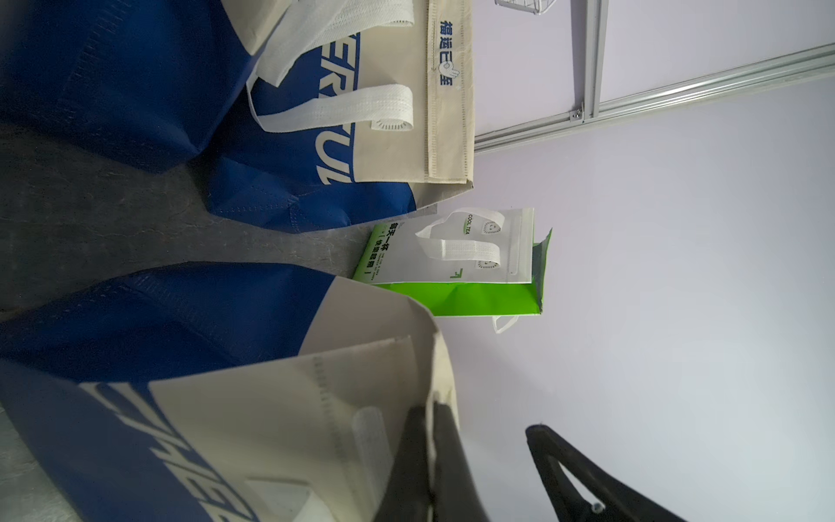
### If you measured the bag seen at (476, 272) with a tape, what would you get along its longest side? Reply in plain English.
The longest measurement of the bag seen at (476, 272) is around 269 mm.

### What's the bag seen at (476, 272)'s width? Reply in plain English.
The width of the bag seen at (476, 272) is 149 mm.

